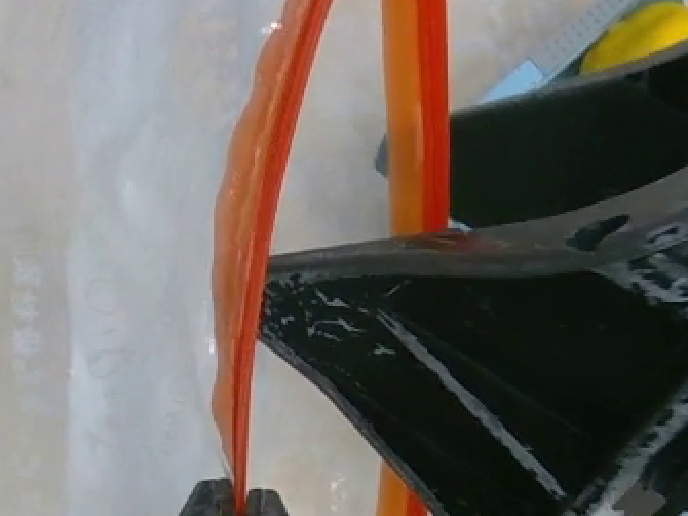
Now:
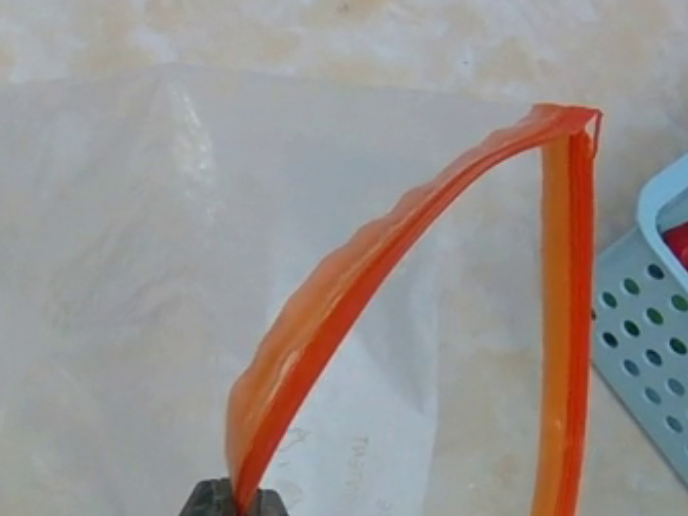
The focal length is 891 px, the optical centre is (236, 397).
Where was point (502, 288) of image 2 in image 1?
[341, 222]
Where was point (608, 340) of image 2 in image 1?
hidden
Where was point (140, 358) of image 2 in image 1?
out of view
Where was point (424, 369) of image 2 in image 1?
hidden
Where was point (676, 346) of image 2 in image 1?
hidden
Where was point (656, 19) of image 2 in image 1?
out of view
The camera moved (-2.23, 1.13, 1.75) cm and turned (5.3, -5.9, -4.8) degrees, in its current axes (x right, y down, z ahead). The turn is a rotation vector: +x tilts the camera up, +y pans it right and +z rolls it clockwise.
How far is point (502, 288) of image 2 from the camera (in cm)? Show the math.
In image 1: (341, 222)
Lens distortion: small
Corrected for the turn = (341, 222) rotated by (-5.3, 5.9, 4.8) degrees = (444, 317)
Parallax in x = 444 − 502 = -58 px
Pixels from centre = 444 − 236 = 208 px
Depth = (focal length × move right − pixels from centre × move ahead) ÷ parallax = (891 × (-2.23) − 208 × 1.75) ÷ (-58) = (-1986.93 − 364) ÷ (-58) = -2350.93 ÷ (-58) = 40.5 cm
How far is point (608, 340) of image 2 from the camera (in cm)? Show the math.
In image 1: hidden, so can't triangulate
Estimated depth ≈ 38.0 cm
